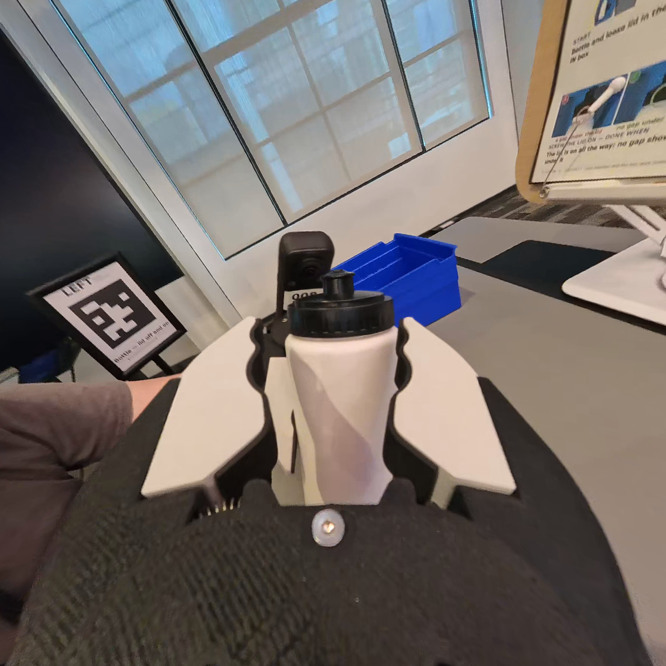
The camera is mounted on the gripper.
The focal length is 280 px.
**distance camera the spot at pixel x=532, y=633**
From where the picture was taken, the spot at pixel x=532, y=633 is about 3.9 cm away.

**Estimate, in the real 3D scene, the distance from the spot at pixel x=493, y=165 to the spot at pixel x=263, y=534.**
The 3D distance between the spot at pixel x=493, y=165 and the spot at pixel x=263, y=534 comes to 371.4 cm.

**Is the spot at pixel x=287, y=156 or is the spot at pixel x=15, y=584 the farther one from the camera?**
Measured from the camera, the farther of the spot at pixel x=287, y=156 and the spot at pixel x=15, y=584 is the spot at pixel x=287, y=156.

**Could you estimate how far the spot at pixel x=493, y=165 is from the camera?**
The camera is separated from the spot at pixel x=493, y=165 by 287.1 cm.

**If I drew a straight line from the spot at pixel x=218, y=148 to the spot at pixel x=287, y=156, how long would it be?**
The spot at pixel x=218, y=148 and the spot at pixel x=287, y=156 sit about 59.5 cm from each other.

**Which one is more distant from the lens: the spot at pixel x=218, y=148 or the spot at pixel x=607, y=80?**
As for the spot at pixel x=218, y=148 and the spot at pixel x=607, y=80, the farther away is the spot at pixel x=218, y=148.

**please estimate depth for the spot at pixel x=263, y=534**
Measured from the camera, the spot at pixel x=263, y=534 is 4.9 cm away.

